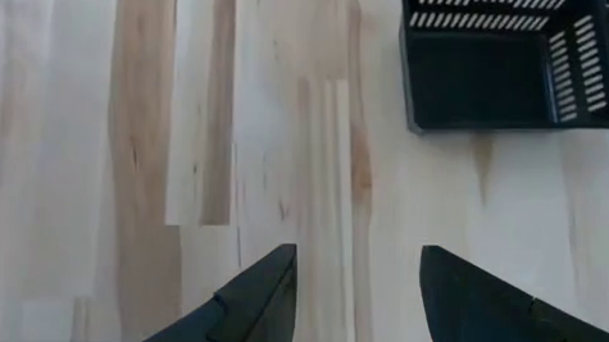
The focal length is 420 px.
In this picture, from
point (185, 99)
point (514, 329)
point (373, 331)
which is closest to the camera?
point (514, 329)

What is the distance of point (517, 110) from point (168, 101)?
276mm

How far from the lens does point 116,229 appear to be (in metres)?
0.290

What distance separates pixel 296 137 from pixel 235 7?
0.116 m

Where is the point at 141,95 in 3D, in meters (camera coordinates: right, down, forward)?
(-0.118, -0.055, 0.313)

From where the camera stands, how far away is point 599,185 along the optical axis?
1.088 feet

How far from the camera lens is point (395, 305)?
0.295 metres

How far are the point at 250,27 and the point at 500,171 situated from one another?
0.229 meters

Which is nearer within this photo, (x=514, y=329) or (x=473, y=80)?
(x=514, y=329)

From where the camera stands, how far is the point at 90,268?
283mm

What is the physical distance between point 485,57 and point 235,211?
24.0cm

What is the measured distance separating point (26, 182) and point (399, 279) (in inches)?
10.60

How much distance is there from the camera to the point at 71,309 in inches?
10.87

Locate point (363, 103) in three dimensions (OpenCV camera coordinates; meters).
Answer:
(0.047, -0.053, 0.327)

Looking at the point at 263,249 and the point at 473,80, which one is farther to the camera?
the point at 473,80

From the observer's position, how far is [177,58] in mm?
321

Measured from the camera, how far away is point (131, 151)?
0.303m

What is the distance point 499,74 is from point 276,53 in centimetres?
18.5

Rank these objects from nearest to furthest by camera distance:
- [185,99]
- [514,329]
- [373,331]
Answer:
[514,329] < [373,331] < [185,99]

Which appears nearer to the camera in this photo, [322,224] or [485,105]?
[322,224]

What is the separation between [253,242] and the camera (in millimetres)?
296

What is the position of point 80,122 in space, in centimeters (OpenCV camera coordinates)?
(-15.8, -3.4, 30.4)

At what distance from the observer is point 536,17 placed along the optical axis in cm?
32.9
